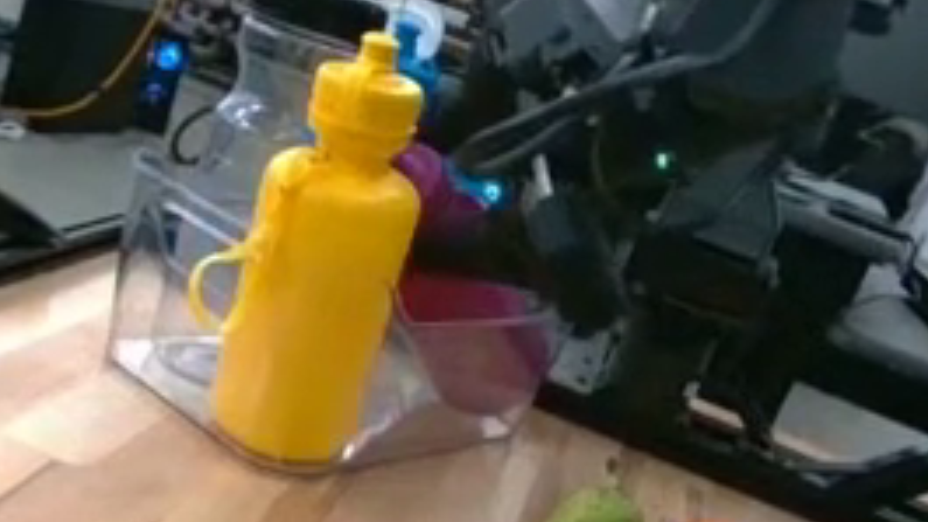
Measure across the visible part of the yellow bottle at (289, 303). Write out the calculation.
True span ≈ 19.4 cm
Endpoints: (248, 450), (364, 35)
Span in the image = sqrt((364 - 248)^2 + (450 - 35)^2) = 431 px
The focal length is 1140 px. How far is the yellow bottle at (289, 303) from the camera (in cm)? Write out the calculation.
Distance = focal length * true span / span in the image = 1140 * 19.4 / 431 = 51.3 cm
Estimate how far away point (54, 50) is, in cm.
403.6
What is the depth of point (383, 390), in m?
0.548
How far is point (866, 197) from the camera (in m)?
1.033
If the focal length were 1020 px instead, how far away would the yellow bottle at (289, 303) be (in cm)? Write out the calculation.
Distance = focal length * true span / span in the image = 1020 * 19.4 / 431 = 45.9 cm
